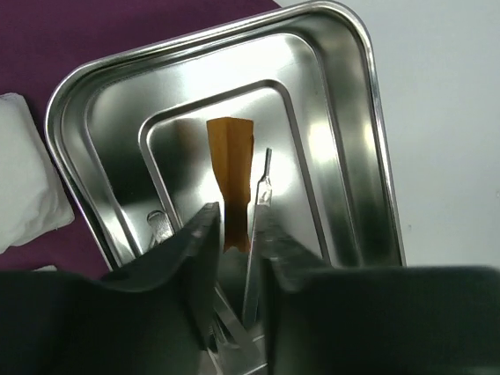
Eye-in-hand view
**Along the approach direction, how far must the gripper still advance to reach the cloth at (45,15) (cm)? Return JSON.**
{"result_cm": 8.6}

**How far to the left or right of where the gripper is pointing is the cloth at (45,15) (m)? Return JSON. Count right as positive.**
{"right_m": -0.095}

